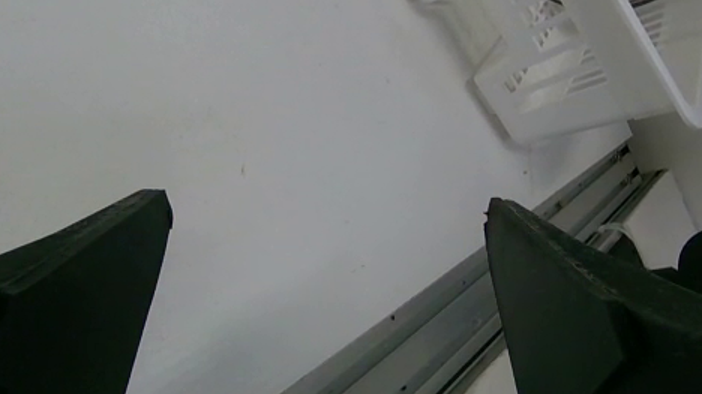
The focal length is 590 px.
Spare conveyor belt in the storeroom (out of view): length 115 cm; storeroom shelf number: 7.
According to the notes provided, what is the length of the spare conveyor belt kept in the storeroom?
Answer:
115 cm
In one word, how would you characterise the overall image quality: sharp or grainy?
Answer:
Grainy
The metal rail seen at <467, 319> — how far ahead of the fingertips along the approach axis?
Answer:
0.077 m
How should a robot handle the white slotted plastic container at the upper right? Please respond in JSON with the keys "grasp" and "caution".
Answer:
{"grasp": "Grip the rim or a side wall with moderate force.", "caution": "Keep it level in case it holds anything, and avoid catching the fingers in the slots."}
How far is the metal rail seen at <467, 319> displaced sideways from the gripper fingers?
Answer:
0.086 m right
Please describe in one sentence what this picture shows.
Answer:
Two dark gripper fingers extend over a largely empty white surface, with white plastic baskets at the upper right and a grooved metal rail running along the edge of the surface.
